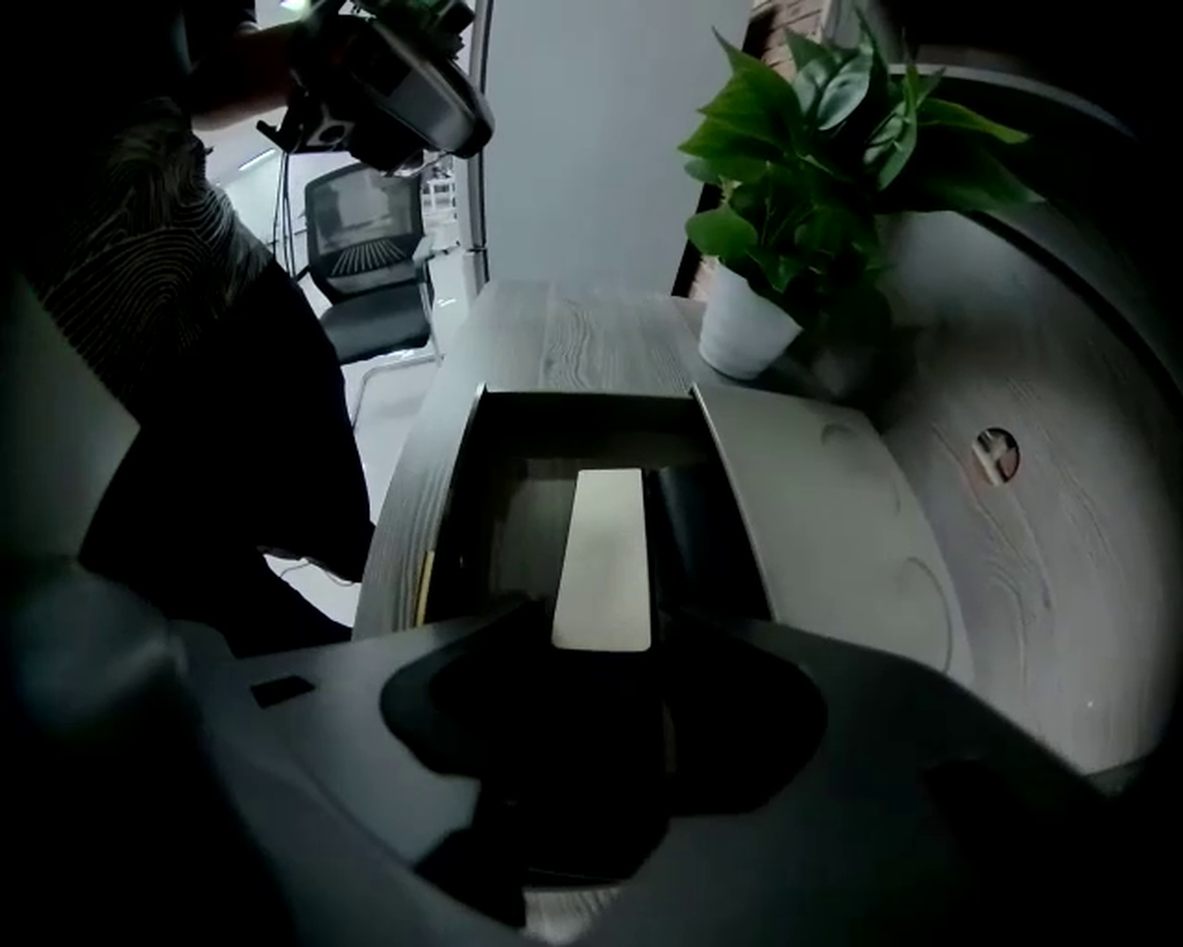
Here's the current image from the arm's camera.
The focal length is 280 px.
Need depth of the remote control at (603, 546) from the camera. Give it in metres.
The remote control at (603, 546) sits about 0.119 metres away.
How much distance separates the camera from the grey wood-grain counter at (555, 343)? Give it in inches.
10.2 inches from the camera.
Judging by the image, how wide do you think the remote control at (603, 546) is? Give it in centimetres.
3.5 centimetres wide.
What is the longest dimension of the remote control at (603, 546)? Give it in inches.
I make the remote control at (603, 546) about 3.1 inches.
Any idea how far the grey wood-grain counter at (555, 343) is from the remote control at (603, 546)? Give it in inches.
Best guess: 8.6 inches.
